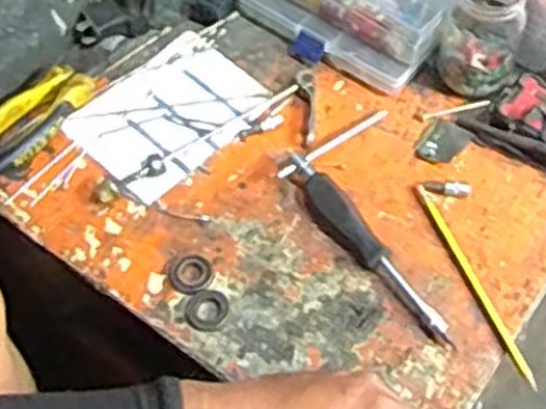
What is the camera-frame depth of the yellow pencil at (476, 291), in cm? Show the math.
Edges: (419, 184), (537, 390)
Real size across the line of sight ≈ 17.4 cm
Size in pixels = √((537 − 419)² + (390 − 184)²) = 237 px
Focal length ≈ 830 px
Distance from the camera = focal length × real size ÷ size in pixels = 830 × 17.4 ÷ 237 = 60.9 cm
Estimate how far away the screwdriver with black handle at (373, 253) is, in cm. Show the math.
Edges: (287, 157), (443, 344)
Real size across the line of sight ≈ 18.1 cm
Size in pixels = √((443 − 287)² + (344 − 157)²) = 244 px
Distance from the camera = focal length × real size ÷ size in pixels = 830 × 18.1 ÷ 244 = 61.6 cm
